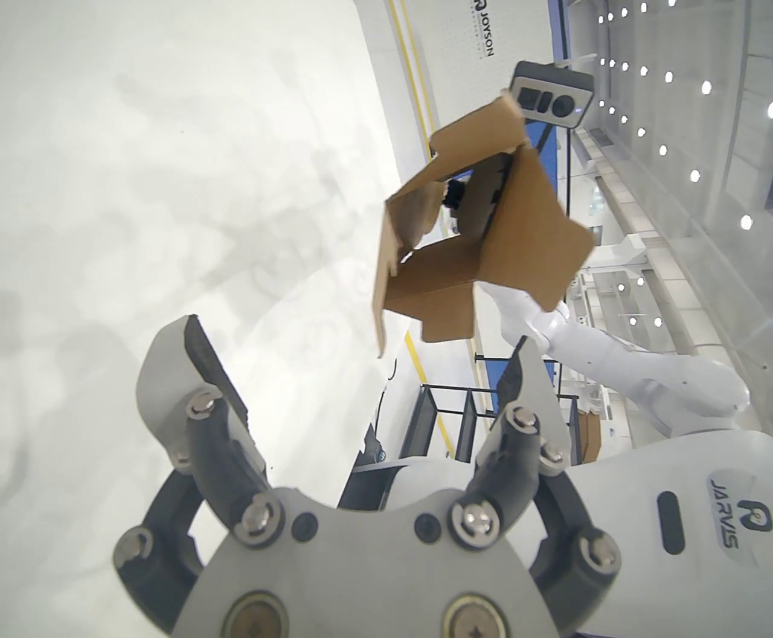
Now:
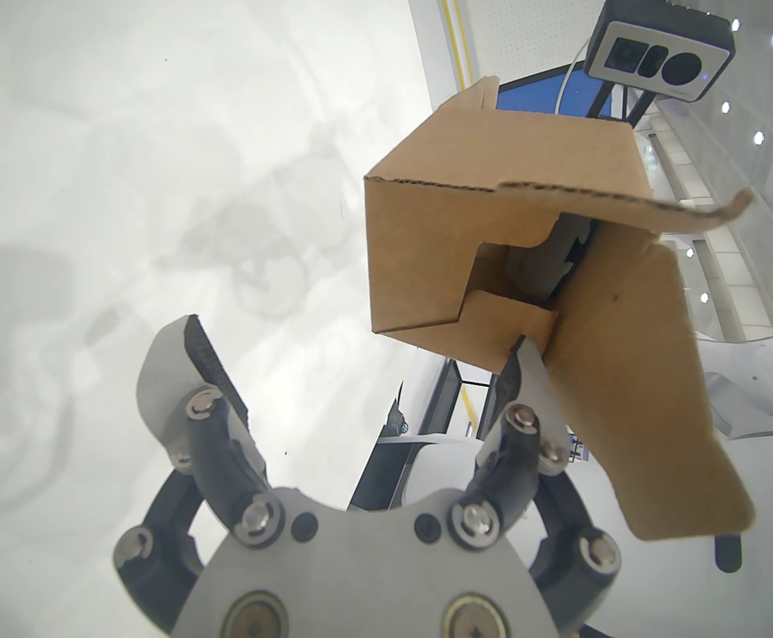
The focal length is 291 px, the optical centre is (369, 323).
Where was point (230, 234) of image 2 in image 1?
[228, 269]
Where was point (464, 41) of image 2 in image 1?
[426, 98]
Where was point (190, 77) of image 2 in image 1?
[200, 142]
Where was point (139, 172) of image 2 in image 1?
[158, 217]
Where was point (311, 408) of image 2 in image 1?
[295, 425]
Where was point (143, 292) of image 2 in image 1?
[156, 317]
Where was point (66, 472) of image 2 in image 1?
[81, 475]
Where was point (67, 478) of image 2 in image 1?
[81, 481]
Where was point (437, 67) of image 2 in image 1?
[403, 120]
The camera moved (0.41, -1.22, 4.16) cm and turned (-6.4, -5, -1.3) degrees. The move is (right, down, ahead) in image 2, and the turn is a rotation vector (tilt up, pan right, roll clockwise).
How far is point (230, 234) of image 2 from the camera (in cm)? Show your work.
Same point in image 1: (228, 269)
Lens distortion: small
With the camera's turn undone = (228, 269) rotated by (6.4, 5, 1.3) degrees = (256, 234)
Parallax in x = 256 - 230 = 26 px
Pixels from centre = 256 - 369 = -113 px
Depth = (focal length · move right - pixels from centre · move ahead) / parallax = (291 · 0.41 - (-113) · 4.16) / 26 = (119.31 - (-470.08)) / 26 = 589.39 / 26 = 22.7 cm
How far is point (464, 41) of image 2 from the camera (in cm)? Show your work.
Same point in image 1: (426, 98)
Lens distortion: too large to triangulate
Depth by eye ≈ 216.9 cm
